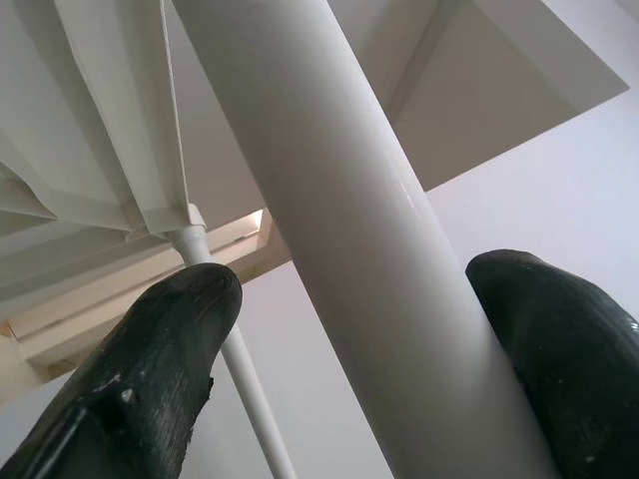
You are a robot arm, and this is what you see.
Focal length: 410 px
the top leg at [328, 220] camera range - 0.072 meters
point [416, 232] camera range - 0.073 meters
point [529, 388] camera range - 0.069 meters
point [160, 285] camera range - 0.077 meters
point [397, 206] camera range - 0.073 meters
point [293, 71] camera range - 0.073 meters
